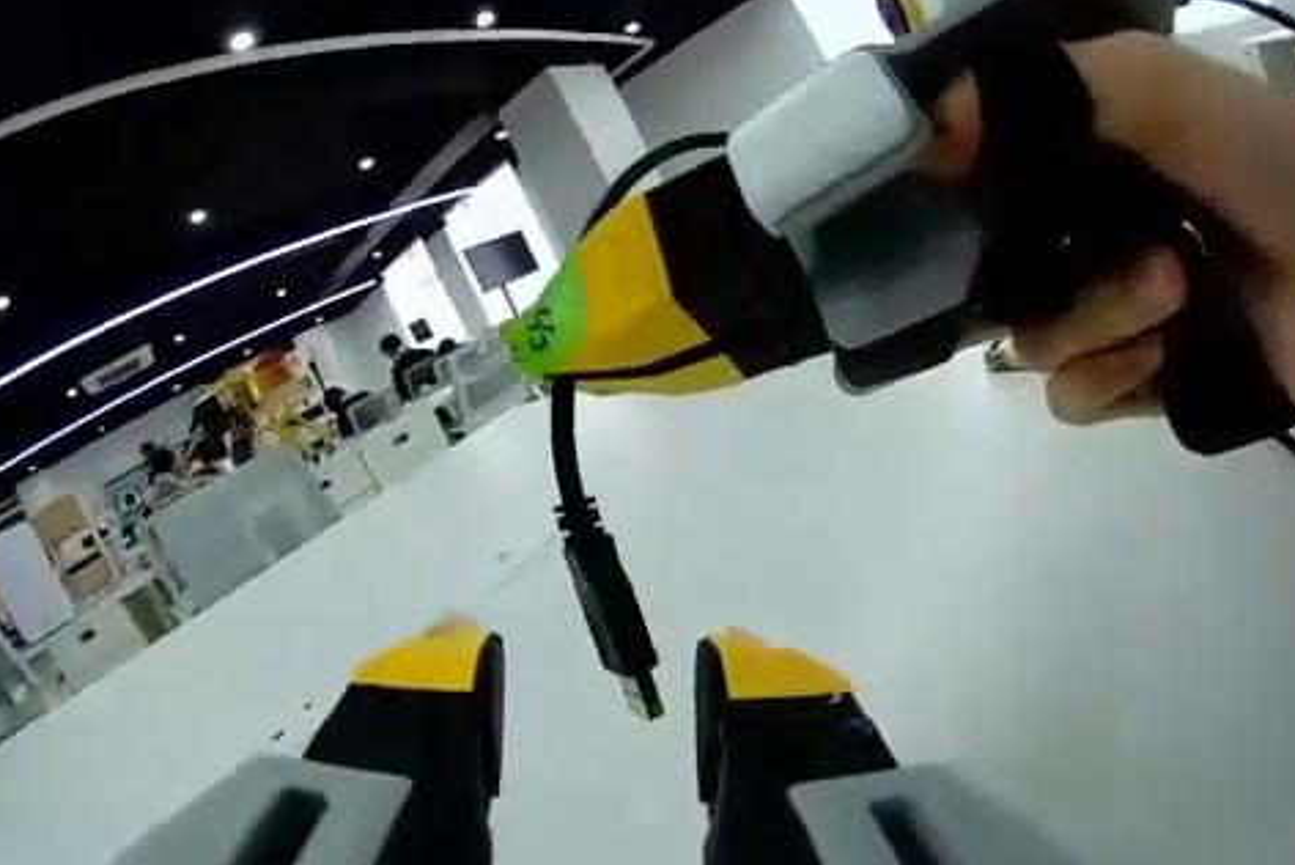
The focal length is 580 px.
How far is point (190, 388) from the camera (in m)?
5.130
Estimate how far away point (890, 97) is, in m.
0.080
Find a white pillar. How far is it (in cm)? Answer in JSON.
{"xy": [572, 127], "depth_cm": 407.2}
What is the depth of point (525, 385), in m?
2.876
